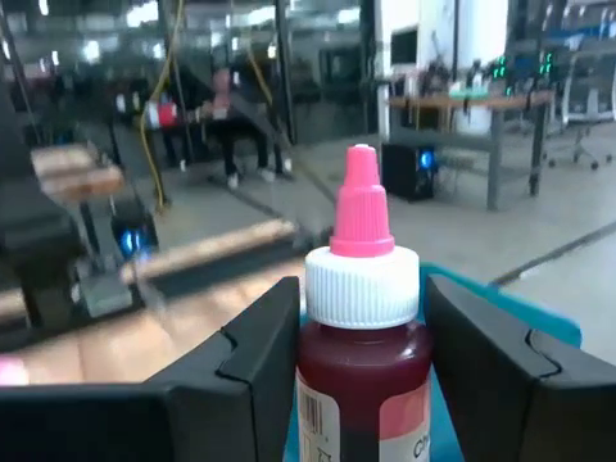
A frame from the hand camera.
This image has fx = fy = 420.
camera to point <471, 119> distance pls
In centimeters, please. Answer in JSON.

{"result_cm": 331.6}

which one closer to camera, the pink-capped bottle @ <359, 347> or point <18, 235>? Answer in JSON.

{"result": "pink-capped bottle @ <359, 347>"}

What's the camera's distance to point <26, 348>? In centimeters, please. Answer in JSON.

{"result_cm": 49.6}

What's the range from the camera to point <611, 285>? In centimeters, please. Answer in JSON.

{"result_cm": 198.7}

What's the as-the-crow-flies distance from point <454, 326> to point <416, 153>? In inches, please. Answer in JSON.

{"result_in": 136.3}

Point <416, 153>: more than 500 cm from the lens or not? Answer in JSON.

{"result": false}

